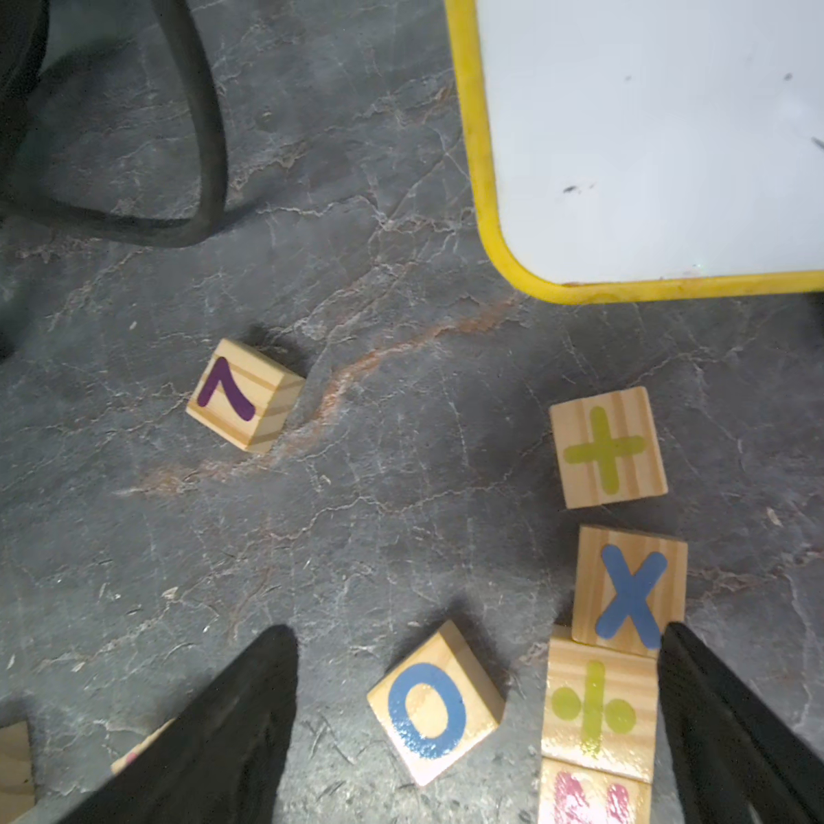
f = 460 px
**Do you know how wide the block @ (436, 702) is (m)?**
The breadth of the block @ (436, 702) is about 0.033 meters.

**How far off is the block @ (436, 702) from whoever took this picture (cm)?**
Seen from the camera, the block @ (436, 702) lies at a depth of 13.7 centimeters.

